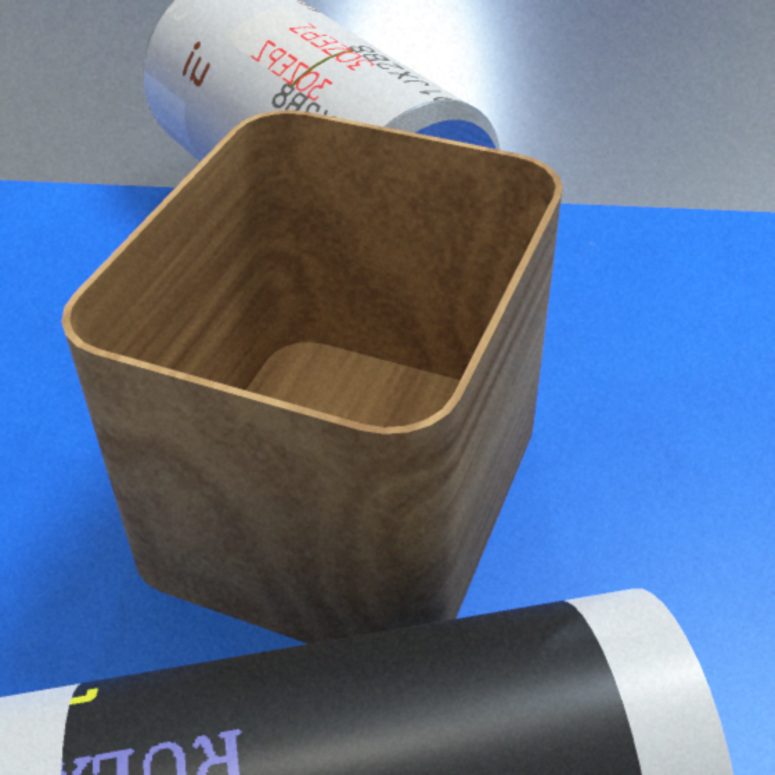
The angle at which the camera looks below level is 44°.
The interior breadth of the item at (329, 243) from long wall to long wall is 3.2 inches.
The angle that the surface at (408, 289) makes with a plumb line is 0°.
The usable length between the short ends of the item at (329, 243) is 3.7 inches.
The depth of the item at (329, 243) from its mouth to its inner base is 3.1 inches.
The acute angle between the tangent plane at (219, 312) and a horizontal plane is 90°.
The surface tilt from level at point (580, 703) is 5°.
